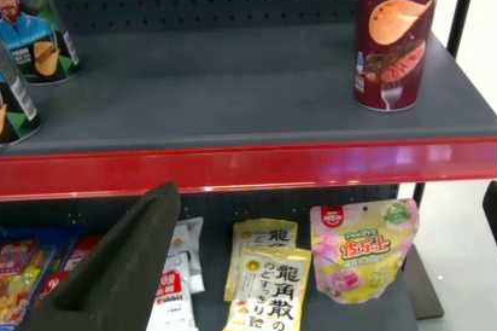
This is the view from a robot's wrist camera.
Query: Right or left: which direction should I push the pink-green pouch to widen its gap from the photo's centre line?
Result: right
Query: For a vector drawn from the pink-green pouch to the yellow packet located at (267, 292) in image coordinates, does its horizontal component point right or left?
Result: left
